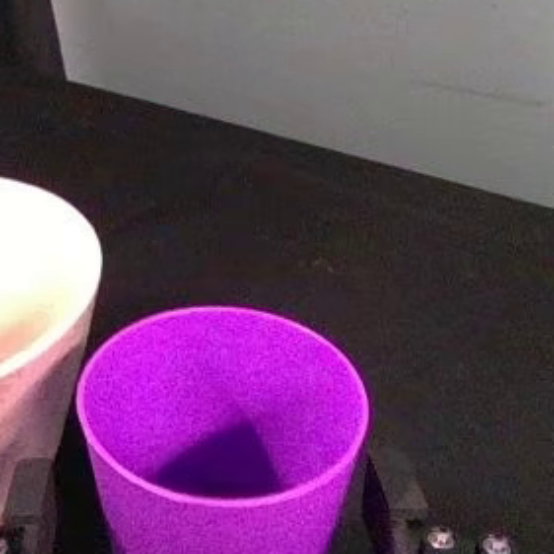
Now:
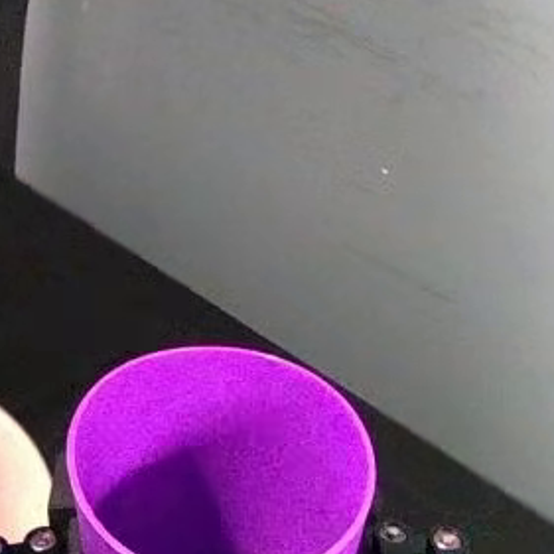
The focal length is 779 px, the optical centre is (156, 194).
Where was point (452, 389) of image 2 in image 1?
out of view
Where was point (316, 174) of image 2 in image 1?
[367, 15]
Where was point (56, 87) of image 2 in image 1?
[92, 16]
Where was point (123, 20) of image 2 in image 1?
out of view
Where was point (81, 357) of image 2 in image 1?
[145, 199]
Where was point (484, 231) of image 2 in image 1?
out of view
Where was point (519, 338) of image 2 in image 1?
out of view
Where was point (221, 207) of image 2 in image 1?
[281, 82]
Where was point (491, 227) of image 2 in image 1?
out of view
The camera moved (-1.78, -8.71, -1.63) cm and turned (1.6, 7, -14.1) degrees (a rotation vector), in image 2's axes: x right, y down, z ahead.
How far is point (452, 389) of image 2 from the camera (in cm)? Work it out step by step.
Same point in image 1: out of view, so can't triangulate
Estimated depth ≈ 74.5 cm
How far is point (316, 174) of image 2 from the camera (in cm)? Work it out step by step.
Same point in image 1: (367, 15)
Lens distortion: small
Without the rotation = (367, 15) rotated by (-1.6, -7, 14.1) degrees = (301, 86)
Disparity in y = 86 - 174 = -88 px
Pixels from centre = 86 - 194 = -108 px
Depth = (focal length · move down - pixels from centre · move ahead) / disparity = (779 · (-8.71) - (-108) · (-1.63)) / (-88) = (-6785.09 - 176.04) / (-88) = -6961.13 / (-88) = 79.1 cm
